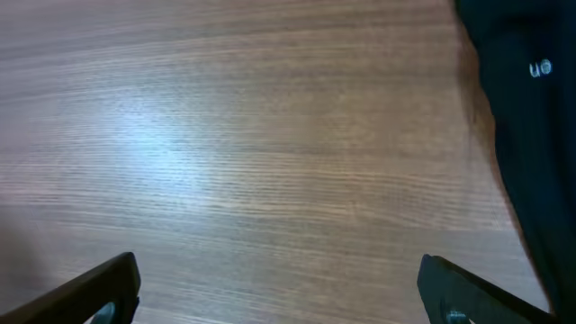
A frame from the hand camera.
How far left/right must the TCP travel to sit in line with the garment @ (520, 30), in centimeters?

15.0 cm to the right

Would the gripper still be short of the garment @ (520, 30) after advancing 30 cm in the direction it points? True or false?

false

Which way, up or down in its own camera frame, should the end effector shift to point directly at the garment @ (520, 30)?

up

